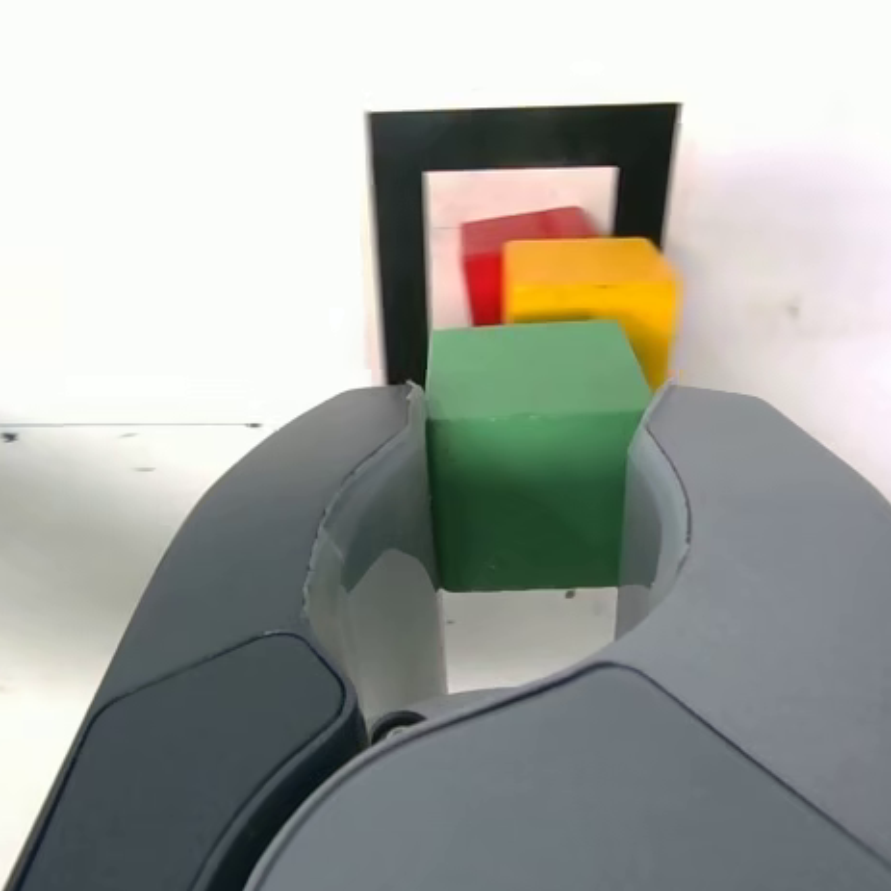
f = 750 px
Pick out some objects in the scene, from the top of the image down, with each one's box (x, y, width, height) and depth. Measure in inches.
1. red cube: [462, 206, 136, 119], 9.1 in
2. yellow cube: [502, 239, 177, 152], 7.1 in

